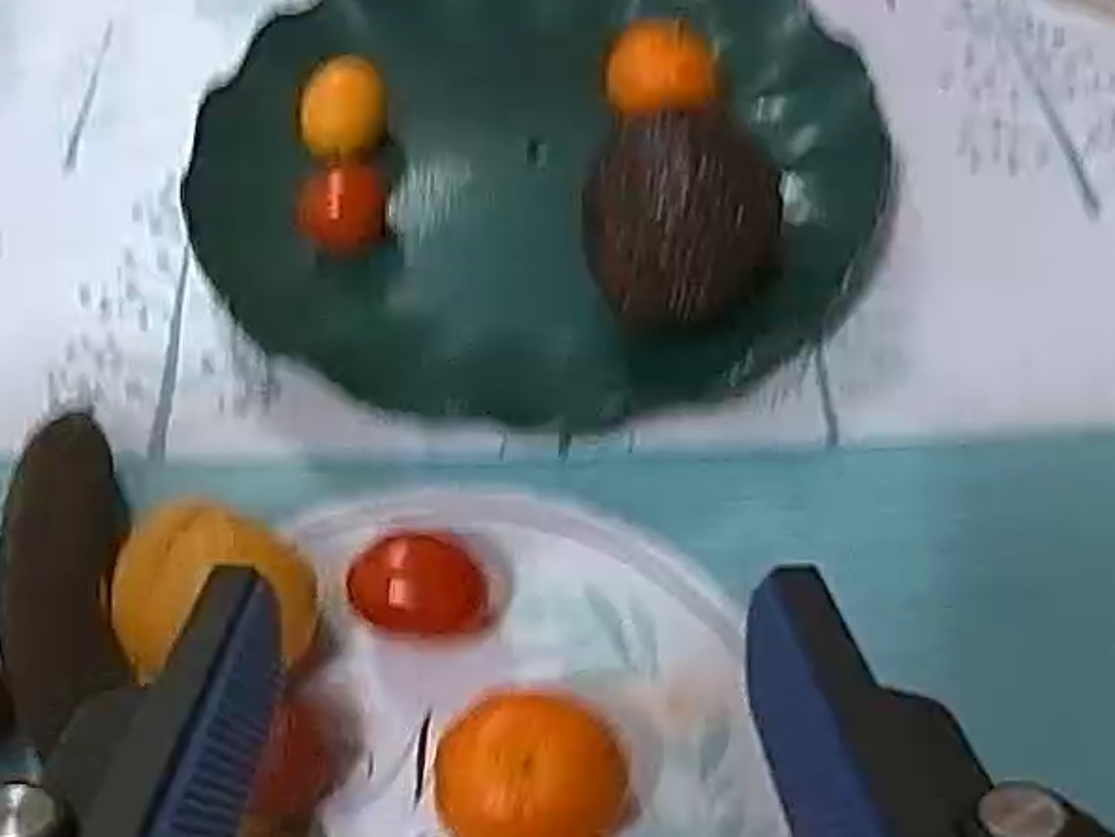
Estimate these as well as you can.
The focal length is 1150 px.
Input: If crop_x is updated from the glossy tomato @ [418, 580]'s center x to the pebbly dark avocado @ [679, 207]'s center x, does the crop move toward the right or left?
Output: right
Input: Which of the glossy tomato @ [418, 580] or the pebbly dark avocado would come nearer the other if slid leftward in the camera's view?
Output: the pebbly dark avocado
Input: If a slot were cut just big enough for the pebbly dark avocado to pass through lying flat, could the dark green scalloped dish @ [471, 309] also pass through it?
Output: no
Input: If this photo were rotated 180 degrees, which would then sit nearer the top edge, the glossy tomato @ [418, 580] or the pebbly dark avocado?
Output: the glossy tomato
